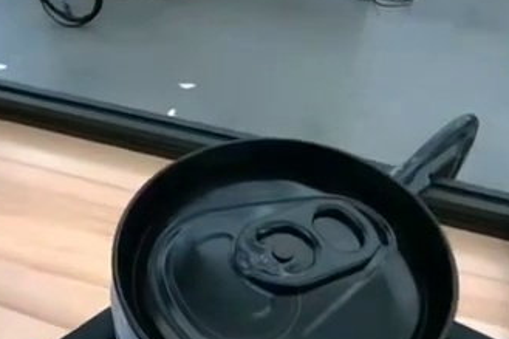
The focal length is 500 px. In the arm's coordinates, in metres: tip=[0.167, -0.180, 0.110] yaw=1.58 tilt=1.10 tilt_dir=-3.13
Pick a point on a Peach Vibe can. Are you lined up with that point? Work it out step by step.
Peach Vibe can: at (283, 288)
Where the gripper would land if lowered straight down: (273, 318)
Error right in the picture ≈ -0.001 m
Error up in the picture ≈ -0.013 m, ignoring height (the point only appears above the landing spot because of the viewpoint)
Picture right, in the arm's axes = (cos(yaw), sin(yaw)) = (cos(1.58), sin(1.58)) = (-0.009, 1.000)
Picture up, in the arm's axes = (-sin(yaw), cos(yaw)) = (-1.000, -0.009)
Move = error right × picture right + error up × picture up = -0.001 × (-0.009, 1.000) + (-0.013) × (-1.000, -0.009) = (0.013, -0.001) m
Goal = tip + move = (0.167, -0.180) + (0.013, -0.001) = (0.180, -0.181) m
Distance to move = √(0.013² + (-0.001)²) = 0.013 m
Lined up (within 0.02 m)? 0.013 < 0.02, so yes
